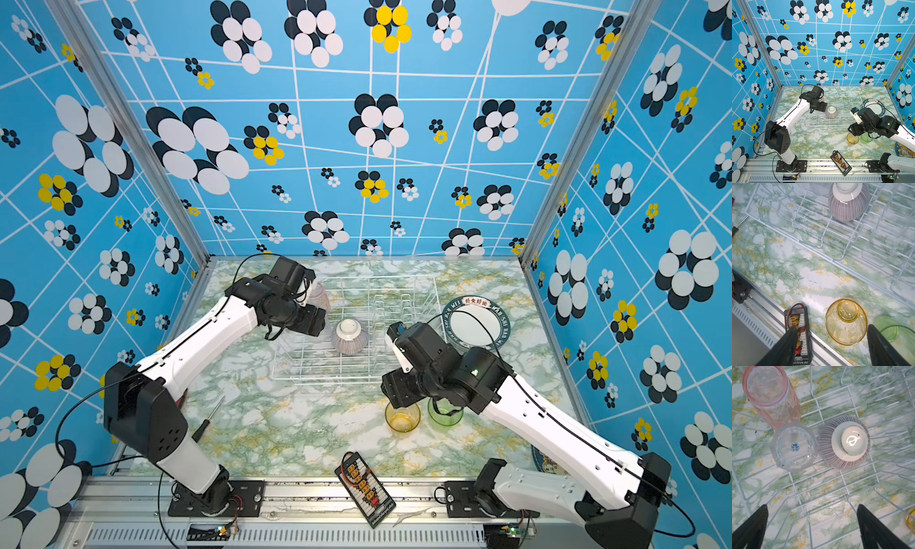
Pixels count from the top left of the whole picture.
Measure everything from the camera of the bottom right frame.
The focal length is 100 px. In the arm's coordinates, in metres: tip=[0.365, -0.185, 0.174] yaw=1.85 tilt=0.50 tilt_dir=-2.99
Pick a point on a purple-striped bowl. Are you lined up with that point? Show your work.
Purple-striped bowl: at (844, 441)
Going straight down, the gripper lands at: (805, 475)
Error right in the picture ≈ 0.064 m
Error up in the picture ≈ 0.068 m
Picture right, in the arm's axes = (cos(yaw), sin(yaw)) = (cos(1.85), sin(1.85)) = (-0.276, 0.961)
Picture up, in the arm's axes = (-sin(yaw), cos(yaw)) = (-0.961, -0.276)
Move = error right × picture right + error up × picture up = 0.064 × (-0.276, 0.961) + 0.068 × (-0.961, -0.276) = (-0.083, 0.043) m
Goal = tip + move = (0.365, -0.185) + (-0.083, 0.043) = (0.282, -0.142) m
Length of the move = √((-0.083)² + 0.043²) = 0.093 m
Lined up (within 0.02 m)? 0.093 ≥ 0.02, so no
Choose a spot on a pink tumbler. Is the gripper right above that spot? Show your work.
Pink tumbler: at (769, 393)
Going straight down, the gripper lands at: (805, 475)
Error right in the picture ≈ -0.053 m
Error up in the picture ≈ 0.127 m
Picture right, in the arm's axes = (cos(yaw), sin(yaw)) = (cos(1.85), sin(1.85)) = (-0.276, 0.961)
Picture up, in the arm's axes = (-sin(yaw), cos(yaw)) = (-0.961, -0.276)
Move = error right × picture right + error up × picture up = -0.053 × (-0.276, 0.961) + 0.127 × (-0.961, -0.276) = (-0.107, -0.086) m
Goal = tip + move = (0.365, -0.185) + (-0.107, -0.086) = (0.258, -0.271) m
Length of the move = √((-0.107)² + (-0.086)²) = 0.137 m
Lined up (within 0.02 m)? 0.137 ≥ 0.02, so no
